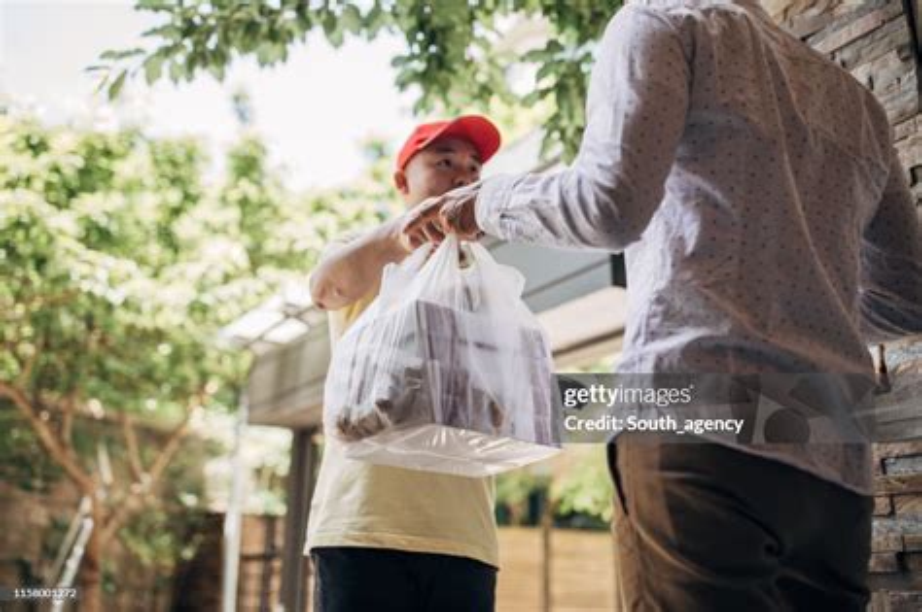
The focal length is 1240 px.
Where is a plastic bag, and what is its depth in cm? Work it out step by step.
Position in the image: (444, 370)
Edges: (413, 467), (483, 247)
Span in the image = √((483 - 413)² + (467 - 247)²) = 231 px
Real span ≈ 40.2 cm
Depth = focal length × real span / span in the image = 1240 × 40.2 / 231 = 215.8 cm
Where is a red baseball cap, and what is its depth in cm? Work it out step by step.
Position in the image: (456, 129)
Edges: (403, 144), (498, 131)
Span in the image = √((498 - 403)² + (144 - 131)²) = 96 px
Real span ≈ 20.7 cm
Depth = focal length × real span / span in the image = 1240 × 20.7 / 96 = 267.4 cm
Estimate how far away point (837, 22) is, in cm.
276.0
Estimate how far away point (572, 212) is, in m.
1.808
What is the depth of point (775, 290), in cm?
179.6
